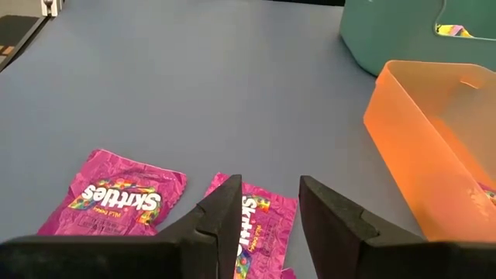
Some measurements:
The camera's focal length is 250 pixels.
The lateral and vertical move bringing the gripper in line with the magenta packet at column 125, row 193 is 0.104 metres left and 0.047 metres down.
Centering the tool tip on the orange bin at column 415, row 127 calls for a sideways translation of 0.124 metres right.
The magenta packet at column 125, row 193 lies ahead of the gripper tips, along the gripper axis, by 0.065 metres.
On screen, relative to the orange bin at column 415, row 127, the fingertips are lower.
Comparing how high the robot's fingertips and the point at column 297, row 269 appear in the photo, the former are higher.
